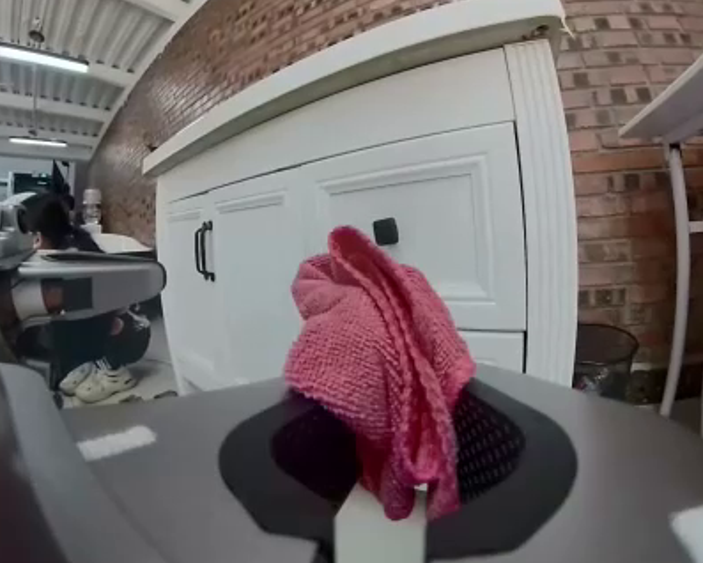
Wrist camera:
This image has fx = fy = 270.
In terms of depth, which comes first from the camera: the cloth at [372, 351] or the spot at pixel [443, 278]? the cloth at [372, 351]
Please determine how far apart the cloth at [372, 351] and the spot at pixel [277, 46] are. approximately 146.3 cm
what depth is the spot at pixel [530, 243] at approximately 22.4 cm
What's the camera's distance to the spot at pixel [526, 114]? approximately 19.5 cm
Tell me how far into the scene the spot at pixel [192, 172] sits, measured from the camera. approximately 58.0 cm
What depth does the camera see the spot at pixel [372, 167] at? approximately 30.8 cm
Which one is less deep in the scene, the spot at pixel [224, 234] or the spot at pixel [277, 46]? the spot at pixel [224, 234]
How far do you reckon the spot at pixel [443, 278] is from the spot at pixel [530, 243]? approximately 10.2 cm
